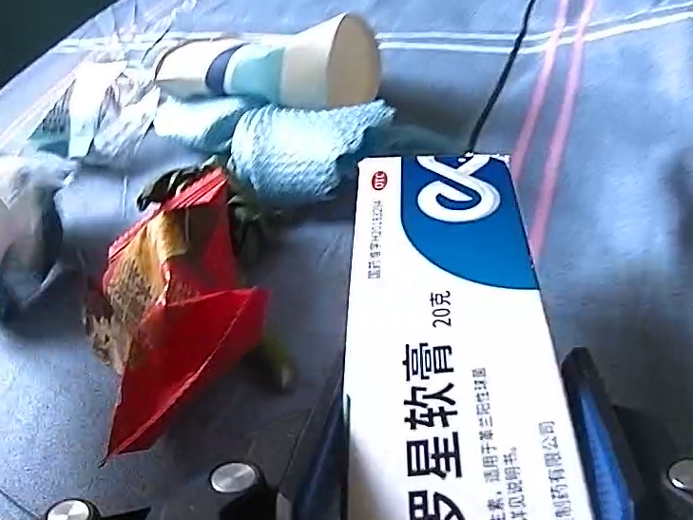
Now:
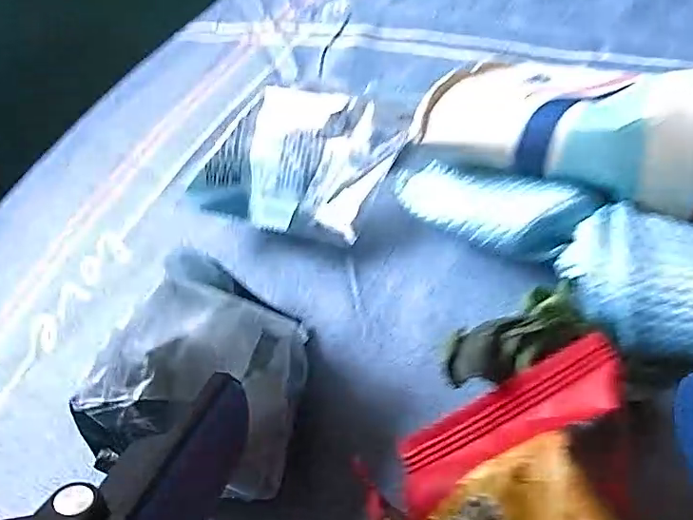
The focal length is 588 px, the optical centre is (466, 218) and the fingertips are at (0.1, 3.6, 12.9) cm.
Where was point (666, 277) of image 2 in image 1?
[276, 138]
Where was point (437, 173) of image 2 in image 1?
[171, 103]
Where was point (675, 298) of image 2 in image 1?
[280, 152]
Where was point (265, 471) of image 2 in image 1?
[34, 281]
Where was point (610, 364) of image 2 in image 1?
[220, 183]
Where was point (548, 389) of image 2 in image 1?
[183, 201]
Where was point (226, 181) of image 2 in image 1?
[55, 131]
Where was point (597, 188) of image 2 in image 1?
[256, 98]
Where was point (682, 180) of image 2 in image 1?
[309, 85]
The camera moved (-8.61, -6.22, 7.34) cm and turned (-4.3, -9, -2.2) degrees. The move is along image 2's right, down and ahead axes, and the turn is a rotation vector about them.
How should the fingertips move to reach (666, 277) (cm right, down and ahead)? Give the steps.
Match in image 1: (276, 138)
Lens distortion: too large to triangulate
Estimated depth ≈ 14.1 cm
Right of the camera ≈ 5.0 cm
Down from the camera ≈ 1.5 cm
Offset = (right, down, depth) - fingertips = (5.0, 1.5, 14.1) - (0.1, 3.6, 12.9) = (4.9, -2.1, 1.2) cm
Between the fingers? no
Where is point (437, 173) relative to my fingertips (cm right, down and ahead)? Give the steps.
Match in image 1: (171, 103)
Lens distortion: too large to triangulate
Estimated depth ≈ 18.6 cm
Right of the camera = (x - centre x) · depth / focal length = (437 - 466) · 18.6 / 588 = -0.9 cm
Down from the camera = (y - centre y) · depth / focal length = (173 - 218) · 18.6 / 588 = -1.4 cm
Offset = (right, down, depth) - fingertips = (-0.9, -1.4, 18.6) - (0.1, 3.6, 12.9) = (-1.0, -5.0, 5.7) cm
Between the fingers? no
